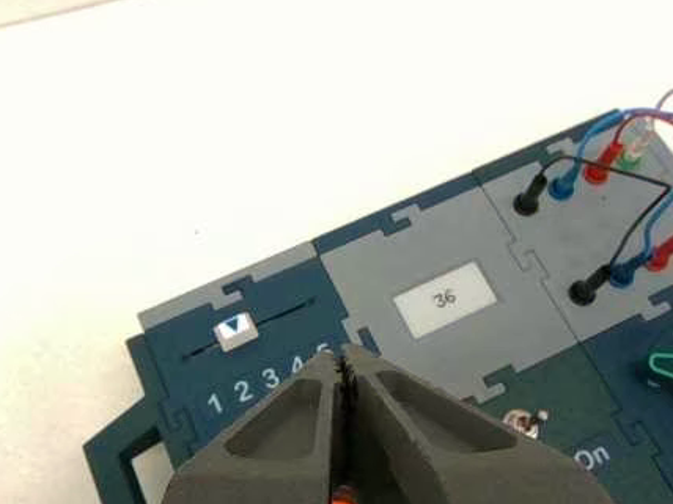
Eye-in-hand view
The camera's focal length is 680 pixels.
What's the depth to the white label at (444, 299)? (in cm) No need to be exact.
36
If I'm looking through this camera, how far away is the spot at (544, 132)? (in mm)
501
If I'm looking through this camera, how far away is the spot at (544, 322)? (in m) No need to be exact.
0.36
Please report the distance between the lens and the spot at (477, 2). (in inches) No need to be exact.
22
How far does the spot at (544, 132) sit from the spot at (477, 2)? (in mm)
126
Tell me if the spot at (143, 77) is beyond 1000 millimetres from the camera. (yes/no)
no
